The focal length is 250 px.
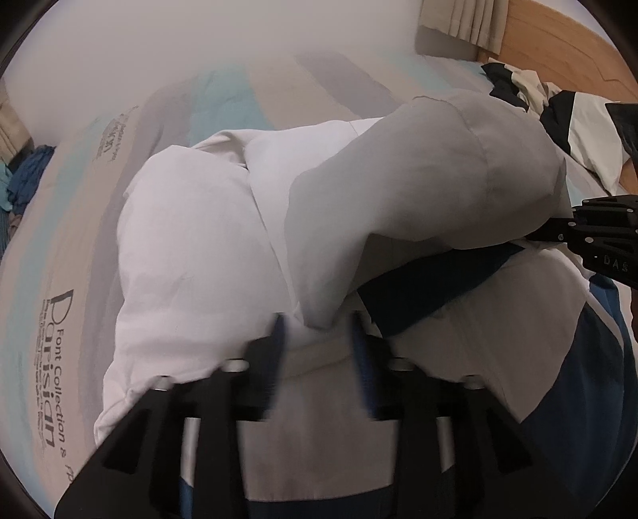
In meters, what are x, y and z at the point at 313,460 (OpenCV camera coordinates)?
(-0.002, 0.108, 0.103)

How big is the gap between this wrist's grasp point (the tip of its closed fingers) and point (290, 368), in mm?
31

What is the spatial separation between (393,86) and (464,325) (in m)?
0.539

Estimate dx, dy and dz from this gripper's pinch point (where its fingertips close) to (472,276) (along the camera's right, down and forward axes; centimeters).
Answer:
(11.8, -2.5, 2.8)

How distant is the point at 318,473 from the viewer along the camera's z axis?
99 mm

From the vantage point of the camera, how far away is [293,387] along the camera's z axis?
0.128 metres

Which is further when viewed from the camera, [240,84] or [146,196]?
[240,84]

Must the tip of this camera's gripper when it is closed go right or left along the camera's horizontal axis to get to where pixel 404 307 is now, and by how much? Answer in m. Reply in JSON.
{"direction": "right", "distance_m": 0.057}

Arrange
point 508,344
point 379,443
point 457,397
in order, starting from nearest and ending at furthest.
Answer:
point 457,397 → point 379,443 → point 508,344

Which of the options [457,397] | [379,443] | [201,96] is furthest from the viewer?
[201,96]

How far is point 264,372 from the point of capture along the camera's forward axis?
7.7cm

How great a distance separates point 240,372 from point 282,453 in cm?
7.5

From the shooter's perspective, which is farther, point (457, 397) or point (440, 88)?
point (440, 88)

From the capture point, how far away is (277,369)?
8.3cm

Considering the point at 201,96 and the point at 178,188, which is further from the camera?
the point at 201,96

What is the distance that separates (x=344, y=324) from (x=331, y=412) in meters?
0.053

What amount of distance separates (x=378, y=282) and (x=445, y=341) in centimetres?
6.2

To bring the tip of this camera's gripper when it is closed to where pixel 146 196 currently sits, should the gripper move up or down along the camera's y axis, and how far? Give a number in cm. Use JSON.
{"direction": "up", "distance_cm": 8.6}

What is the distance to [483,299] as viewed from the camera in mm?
154

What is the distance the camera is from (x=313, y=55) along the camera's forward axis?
1.768 ft

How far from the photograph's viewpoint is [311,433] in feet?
0.365

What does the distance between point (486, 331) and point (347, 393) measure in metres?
0.108

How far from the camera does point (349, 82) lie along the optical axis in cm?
43.3

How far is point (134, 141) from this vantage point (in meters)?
0.347

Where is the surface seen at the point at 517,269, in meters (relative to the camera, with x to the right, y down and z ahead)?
(0.177, 0.005, 0.163)

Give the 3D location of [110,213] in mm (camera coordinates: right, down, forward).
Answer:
(-277, -67, 240)

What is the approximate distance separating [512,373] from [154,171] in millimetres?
316
